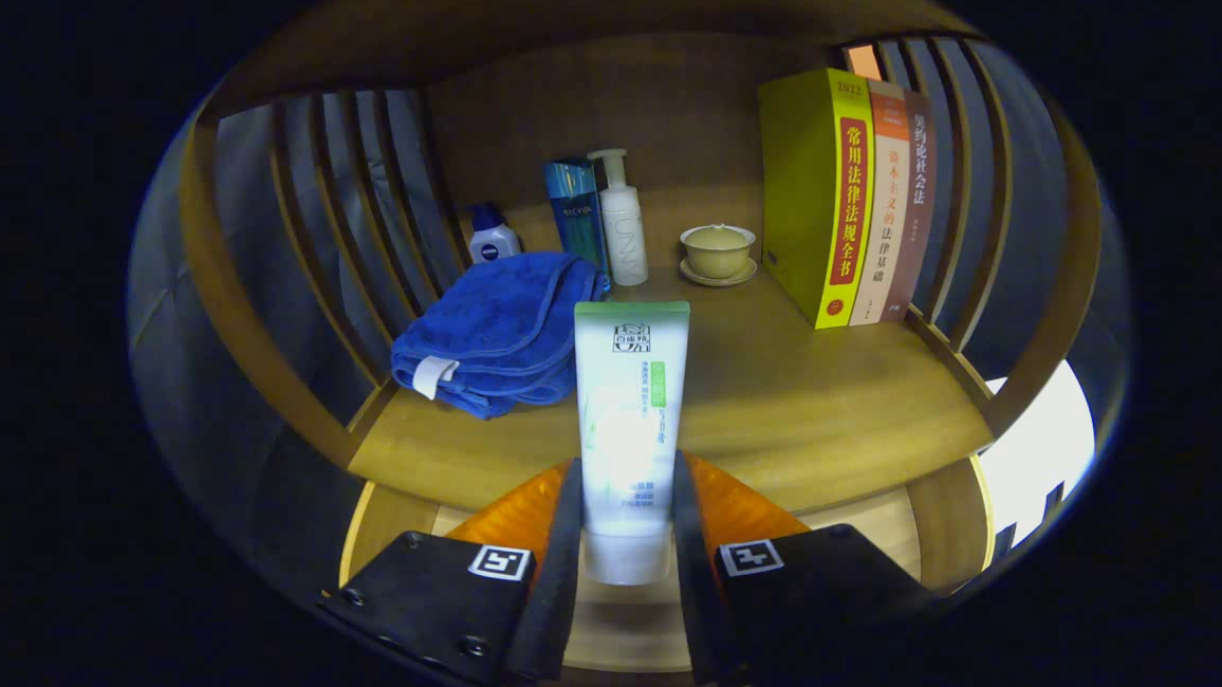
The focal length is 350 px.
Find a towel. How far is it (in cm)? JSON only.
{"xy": [497, 331], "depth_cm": 24.8}
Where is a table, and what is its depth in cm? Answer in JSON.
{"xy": [788, 395], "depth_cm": 23.2}
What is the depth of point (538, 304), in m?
0.260
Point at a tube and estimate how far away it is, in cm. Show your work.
Location: (629, 426)
Endpoints: (580, 443), (677, 443)
Apparent size = 677 − 580 = 97 px
True size ≈ 3.4 cm
Distance = focal length × true size / apparent size = 350 × 3.4 / 97 = 12.3 cm
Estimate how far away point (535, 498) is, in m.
0.103
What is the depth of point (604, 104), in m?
0.308
